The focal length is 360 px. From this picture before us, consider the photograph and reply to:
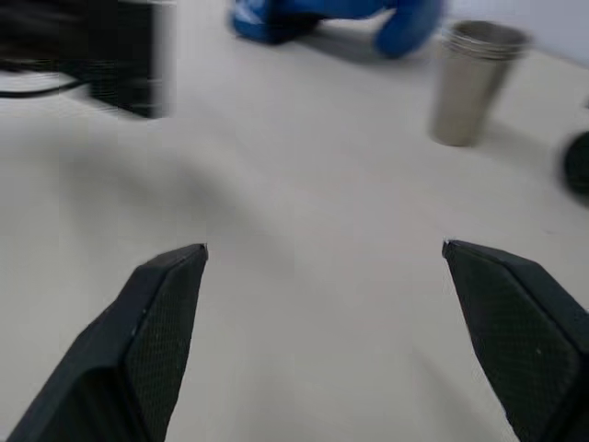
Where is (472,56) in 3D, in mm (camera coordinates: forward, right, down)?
(304, 155, -139)

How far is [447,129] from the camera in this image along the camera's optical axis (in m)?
0.357

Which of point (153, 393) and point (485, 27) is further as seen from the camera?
point (485, 27)

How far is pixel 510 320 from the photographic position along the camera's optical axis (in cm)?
7.3

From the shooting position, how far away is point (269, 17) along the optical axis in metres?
0.489

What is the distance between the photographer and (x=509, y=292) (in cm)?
7.3

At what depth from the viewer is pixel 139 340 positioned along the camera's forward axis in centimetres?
6.1

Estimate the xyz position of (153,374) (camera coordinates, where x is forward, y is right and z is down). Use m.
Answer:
(0.066, -0.025, 0.028)

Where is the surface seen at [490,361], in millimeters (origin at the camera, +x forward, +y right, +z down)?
(81, 45, 32)

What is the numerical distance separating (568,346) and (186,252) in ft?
0.264

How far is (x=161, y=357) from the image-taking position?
70mm

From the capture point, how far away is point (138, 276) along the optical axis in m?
0.075

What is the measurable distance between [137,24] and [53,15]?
0.145 feet

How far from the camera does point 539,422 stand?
0.065 meters

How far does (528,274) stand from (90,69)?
20.1cm

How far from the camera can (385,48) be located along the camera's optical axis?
0.469 m

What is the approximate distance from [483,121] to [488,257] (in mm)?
315

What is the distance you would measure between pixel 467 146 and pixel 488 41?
9.5 cm

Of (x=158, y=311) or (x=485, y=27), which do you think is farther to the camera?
(x=485, y=27)
